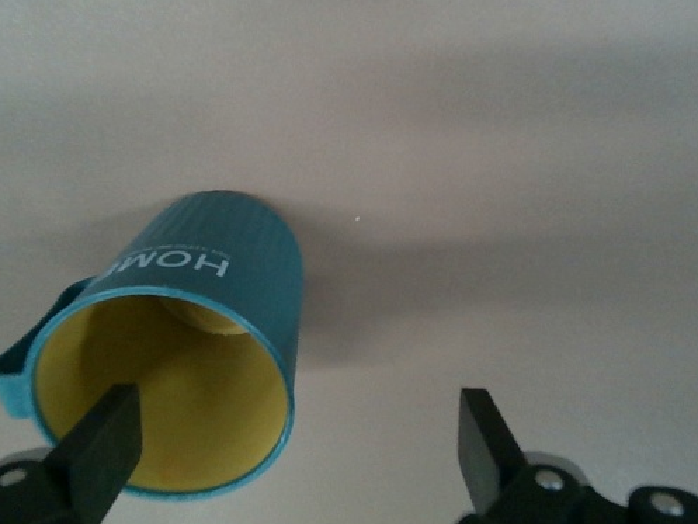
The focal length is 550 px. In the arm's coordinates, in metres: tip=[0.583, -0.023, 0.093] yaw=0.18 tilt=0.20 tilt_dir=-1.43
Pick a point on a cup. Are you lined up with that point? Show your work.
Cup: pixel (191, 315)
Spot straight below the gripper: (316, 265)
Offset right in the image ≈ -0.062 m
Offset up in the image ≈ -0.026 m
Image right, in the arm's axes = (cos(yaw), sin(yaw)) = (cos(0.18), sin(0.18)) = (0.984, 0.179)
Image up, in the arm's axes = (-sin(yaw), cos(yaw)) = (-0.179, 0.984)
Move = offset right * image right + offset up * image up = -0.062 * (0.984, 0.179) + (-0.026) * (-0.179, 0.984) = (-0.056, -0.037) m
New position = tip + move = (0.583, -0.023) + (-0.056, -0.037) = (0.527, -0.060) m
Distance to move = sqrt((-0.056)^2 + (-0.037)^2) = 0.067 m
Lined up (within 0.02 m)? 0.067 >= 0.02, so no
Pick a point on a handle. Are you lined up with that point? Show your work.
Handle: pixel (10, 381)
Spot straight below the gripper: (316, 265)
Offset right in the image ≈ -0.103 m
Offset up in the image ≈ -0.009 m
Image right, in the arm's axes = (cos(yaw), sin(yaw)) = (cos(0.18), sin(0.18)) = (0.984, 0.179)
Image up, in the arm's axes = (-sin(yaw), cos(yaw)) = (-0.179, 0.984)
Move = offset right * image right + offset up * image up = -0.103 * (0.984, 0.179) + (-0.009) * (-0.179, 0.984) = (-0.100, -0.027) m
New position = tip + move = (0.583, -0.023) + (-0.100, -0.027) = (0.483, -0.050) m
Distance to move = sqrt((-0.100)^2 + (-0.027)^2) = 0.104 m
Lined up (within 0.02 m)? 0.104 >= 0.02, so no
